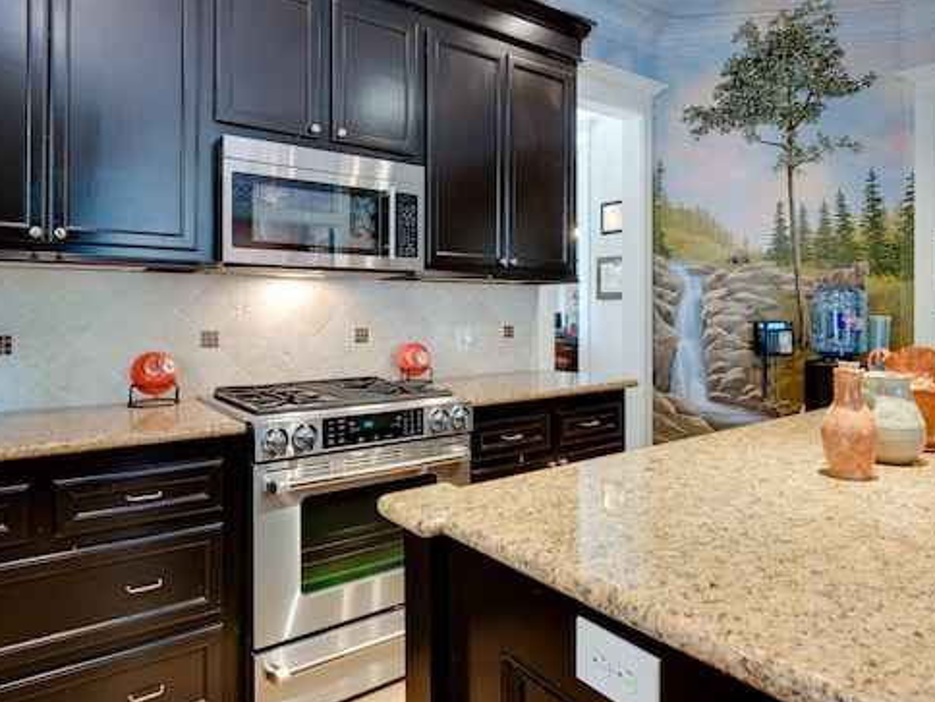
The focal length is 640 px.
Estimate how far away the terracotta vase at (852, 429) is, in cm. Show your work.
Edge pixels: (850, 365), (849, 480)
Actual size ≈ 23.0 cm
Size in pixels = √((850 − 849)² + (480 − 365)²) = 115 px
Depth = focal length × actual size / size in pixels = 640 × 23.0 / 115 = 128.0 cm
